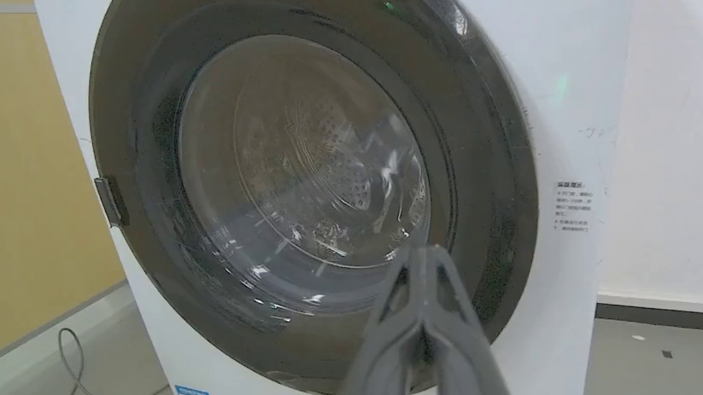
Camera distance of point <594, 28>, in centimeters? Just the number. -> 29.9
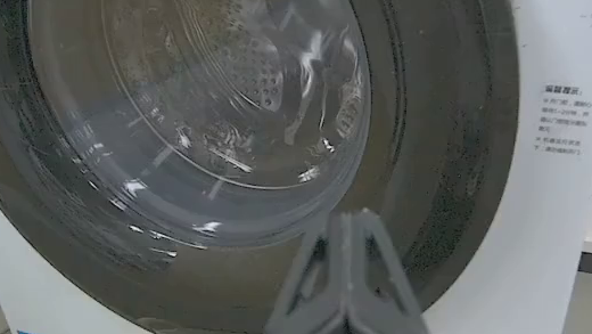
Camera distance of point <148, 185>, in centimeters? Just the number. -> 54.7
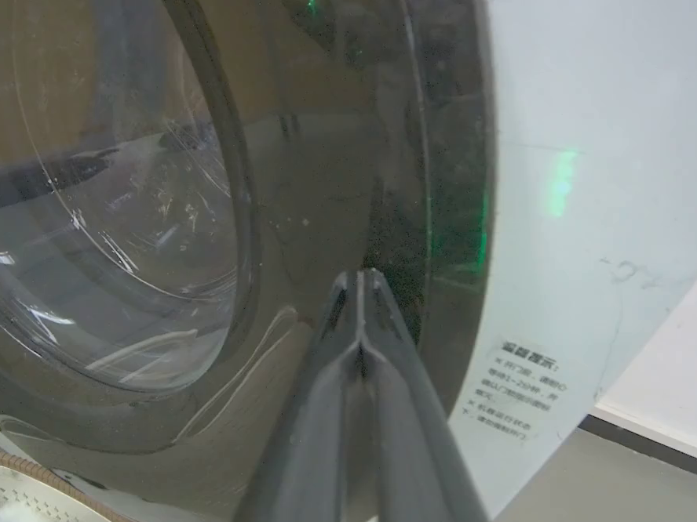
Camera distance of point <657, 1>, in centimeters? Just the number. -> 9.1
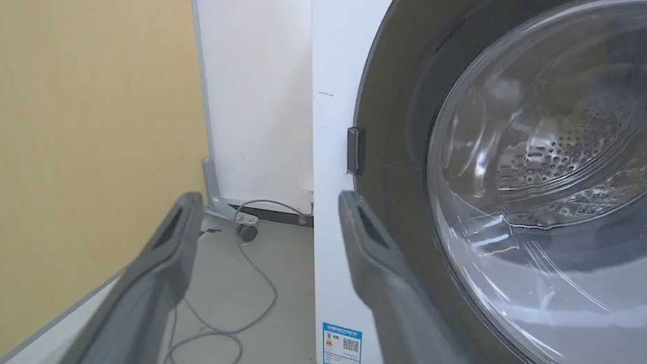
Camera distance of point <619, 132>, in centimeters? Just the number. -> 43.3
